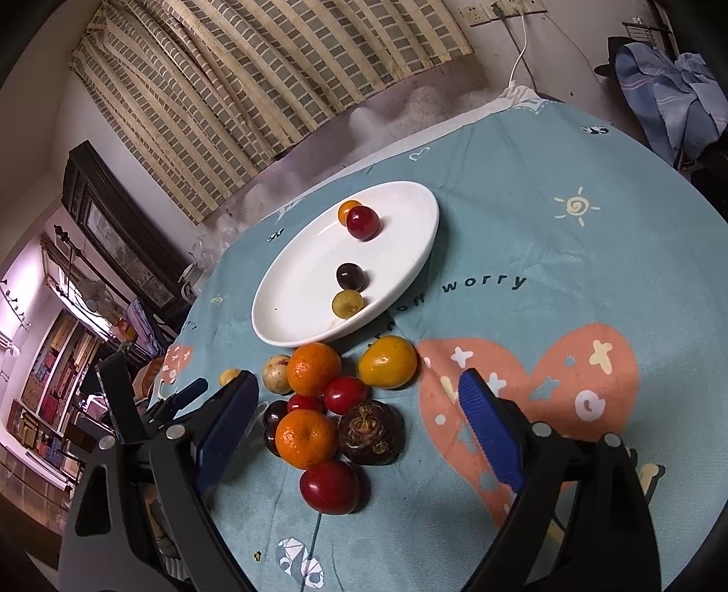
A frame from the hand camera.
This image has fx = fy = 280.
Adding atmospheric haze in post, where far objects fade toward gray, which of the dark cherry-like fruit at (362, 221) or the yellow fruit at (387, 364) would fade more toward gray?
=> The dark cherry-like fruit
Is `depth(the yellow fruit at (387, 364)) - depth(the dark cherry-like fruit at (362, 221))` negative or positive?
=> Negative
